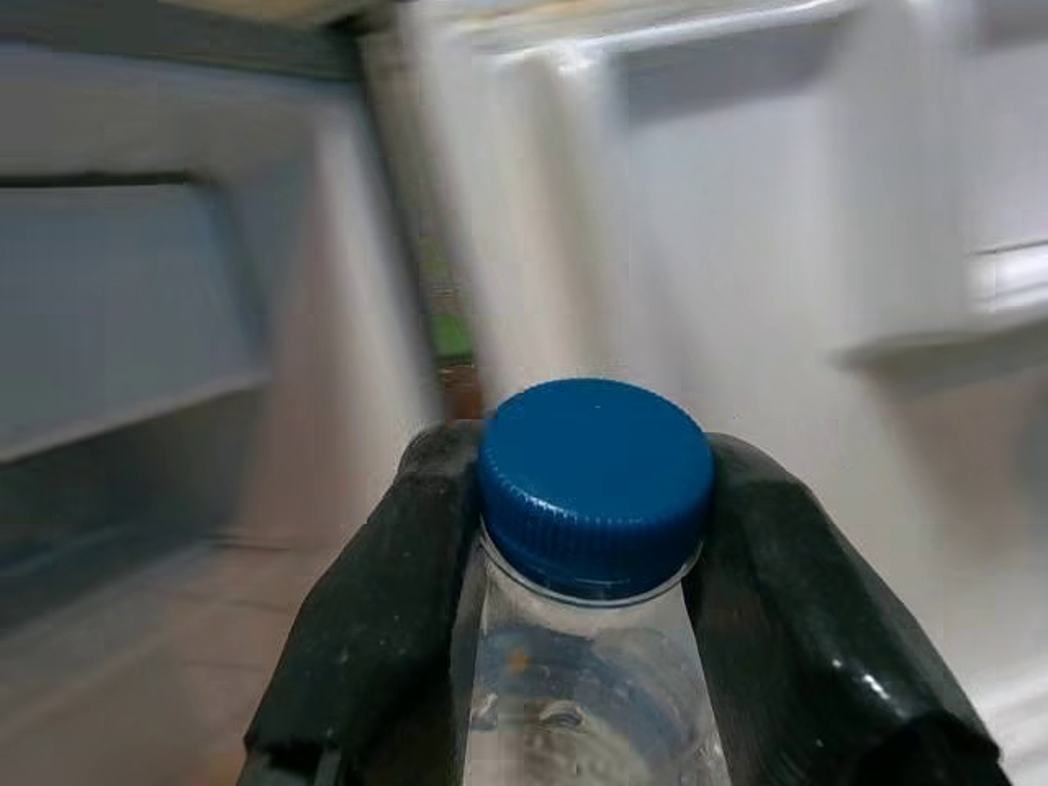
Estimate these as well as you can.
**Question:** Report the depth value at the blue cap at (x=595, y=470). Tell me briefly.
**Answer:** From the lens, the blue cap at (x=595, y=470) is about 7.6 cm away.

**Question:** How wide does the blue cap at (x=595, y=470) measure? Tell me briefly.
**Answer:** The real width of the blue cap at (x=595, y=470) is roughly 2.6 cm.

